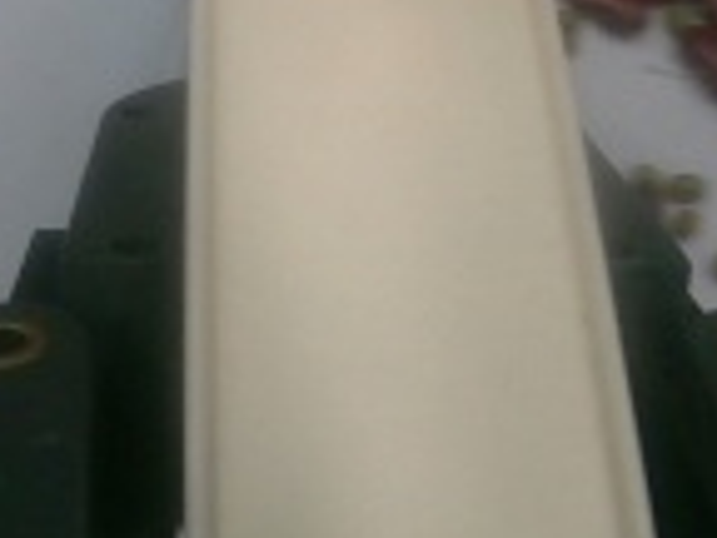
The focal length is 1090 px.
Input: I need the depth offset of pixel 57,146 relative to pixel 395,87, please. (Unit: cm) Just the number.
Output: 8.9
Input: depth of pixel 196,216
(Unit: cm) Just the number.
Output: 8.0
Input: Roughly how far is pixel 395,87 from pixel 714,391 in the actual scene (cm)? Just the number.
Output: 3.2
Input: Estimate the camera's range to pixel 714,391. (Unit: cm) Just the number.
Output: 7.2
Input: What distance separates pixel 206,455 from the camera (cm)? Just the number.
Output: 7.2
